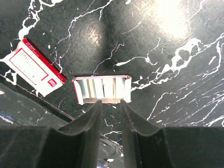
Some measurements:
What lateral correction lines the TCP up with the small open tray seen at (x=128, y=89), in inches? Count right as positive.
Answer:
+0.9
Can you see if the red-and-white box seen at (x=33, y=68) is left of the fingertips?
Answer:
Yes
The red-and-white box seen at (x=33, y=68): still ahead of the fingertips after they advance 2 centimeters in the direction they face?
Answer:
Yes
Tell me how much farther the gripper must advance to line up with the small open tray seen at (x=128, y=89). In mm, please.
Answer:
31
